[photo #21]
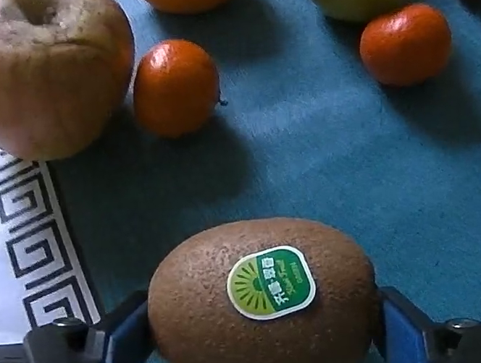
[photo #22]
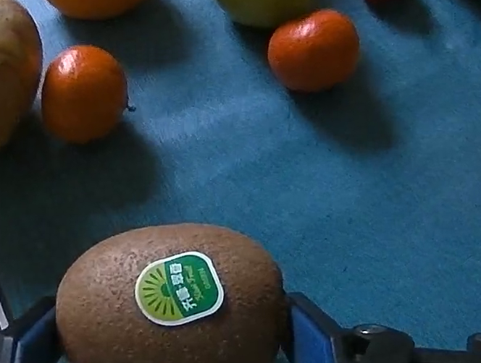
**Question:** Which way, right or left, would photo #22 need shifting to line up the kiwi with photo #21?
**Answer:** Right

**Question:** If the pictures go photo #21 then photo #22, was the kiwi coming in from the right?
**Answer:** Yes

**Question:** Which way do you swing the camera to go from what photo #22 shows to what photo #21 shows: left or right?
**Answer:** Left

